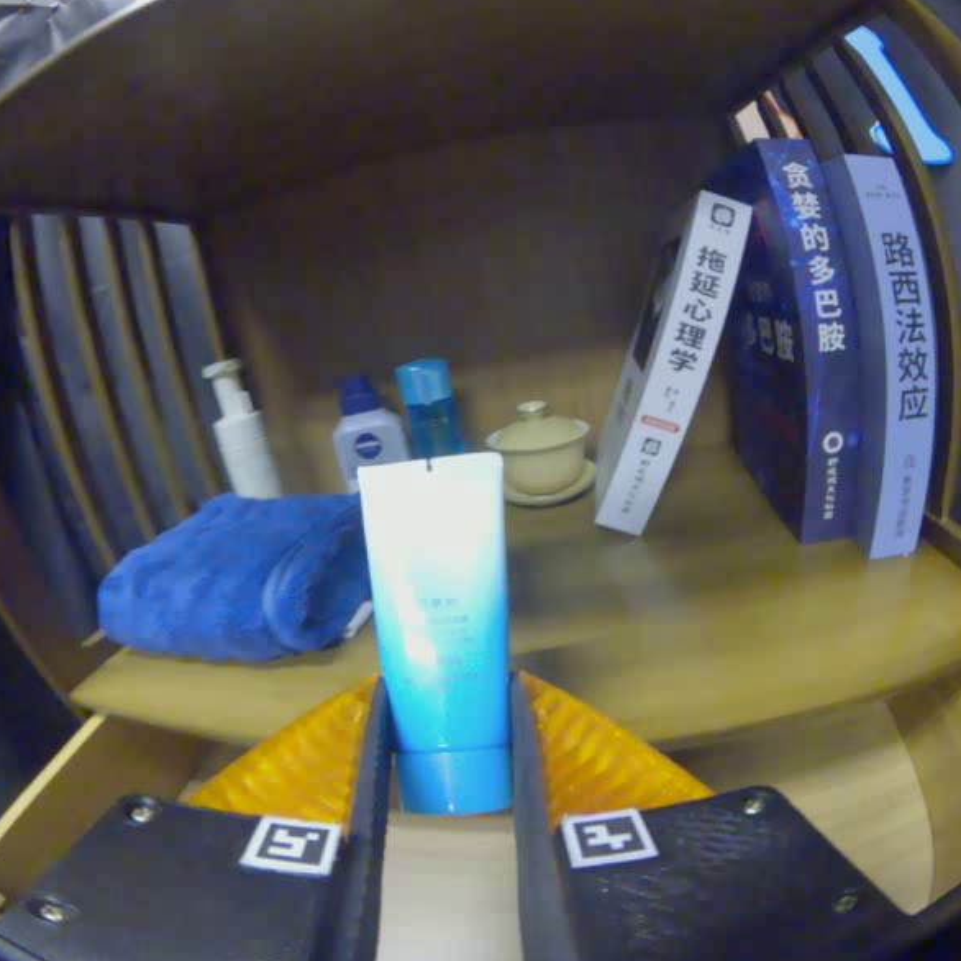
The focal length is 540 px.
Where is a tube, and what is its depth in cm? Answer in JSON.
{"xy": [438, 610], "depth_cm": 12.1}
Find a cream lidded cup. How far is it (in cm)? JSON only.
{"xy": [541, 450], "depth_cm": 38.9}
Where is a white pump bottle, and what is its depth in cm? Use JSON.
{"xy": [245, 432], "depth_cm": 43.0}
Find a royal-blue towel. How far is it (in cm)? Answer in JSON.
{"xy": [235, 581], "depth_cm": 26.6}
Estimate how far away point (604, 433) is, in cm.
46.3
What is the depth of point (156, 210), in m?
0.38
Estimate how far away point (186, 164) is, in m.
0.31
